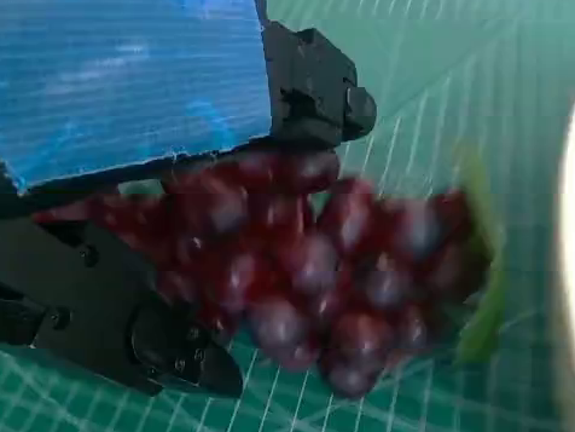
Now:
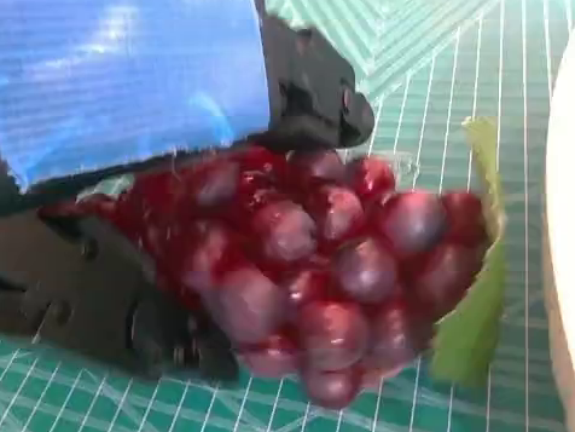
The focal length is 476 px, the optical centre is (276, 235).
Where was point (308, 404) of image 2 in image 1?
[331, 396]
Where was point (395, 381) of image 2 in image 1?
[408, 379]
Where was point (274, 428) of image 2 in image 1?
[300, 418]
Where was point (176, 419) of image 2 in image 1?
[209, 406]
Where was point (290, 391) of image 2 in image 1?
[314, 383]
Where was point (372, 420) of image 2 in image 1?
[387, 413]
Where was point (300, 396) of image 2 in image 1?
[323, 388]
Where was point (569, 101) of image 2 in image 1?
out of view
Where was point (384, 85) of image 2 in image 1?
[398, 101]
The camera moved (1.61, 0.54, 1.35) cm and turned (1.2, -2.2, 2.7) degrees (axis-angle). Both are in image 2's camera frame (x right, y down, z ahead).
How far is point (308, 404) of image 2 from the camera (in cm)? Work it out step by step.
In image 1: (331, 396)
Lens distortion: small
Without the rotation = (331, 396) rotated by (-1.2, 2.2, -2.7) degrees = (358, 405)
Disparity in x = 358 - 308 = 50 px
Pixels from centre = 358 - 276 = 82 px
Depth = (focal length · move right - pixels from centre · move ahead) / disparity = (476 · 1.61 - 82 · 1.35) / 50 = (766.36 - 110.7) / 50 = 655.66 / 50 = 13.1 cm
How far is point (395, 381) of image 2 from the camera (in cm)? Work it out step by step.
In image 1: (408, 379)
Lens distortion: small
Without the rotation = (408, 379) rotated by (-1.2, 2.2, -2.7) degrees = (436, 385)
Disparity in x = 436 - 395 = 41 px
Pixels from centre = 436 - 276 = 160 px
Depth = (focal length · move right - pixels from centre · move ahead) / disparity = (476 · 1.61 - 160 · 1.35) / 41 = (766.36 - 216) / 41 = 550.36 / 41 = 13.4 cm
